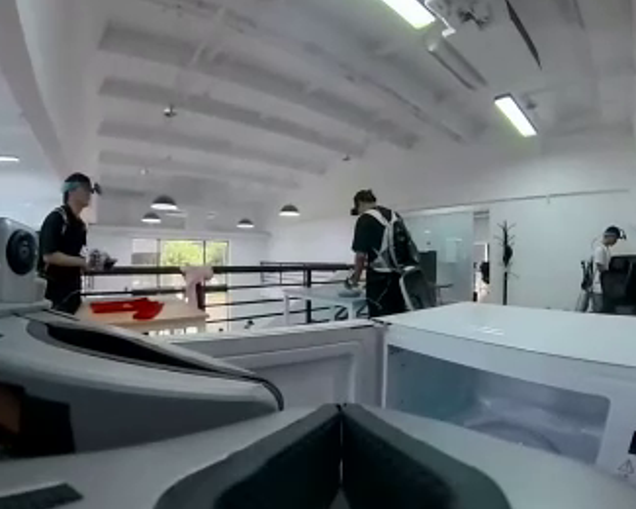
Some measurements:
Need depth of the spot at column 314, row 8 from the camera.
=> about 2.34 m
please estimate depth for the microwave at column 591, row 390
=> about 0.18 m
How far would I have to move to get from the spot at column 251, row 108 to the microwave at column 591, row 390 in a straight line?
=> about 5.00 m
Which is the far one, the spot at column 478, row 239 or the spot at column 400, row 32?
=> the spot at column 478, row 239
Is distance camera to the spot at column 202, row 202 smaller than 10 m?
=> yes
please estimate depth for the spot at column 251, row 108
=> about 4.36 m
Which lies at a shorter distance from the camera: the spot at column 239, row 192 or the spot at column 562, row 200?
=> the spot at column 562, row 200
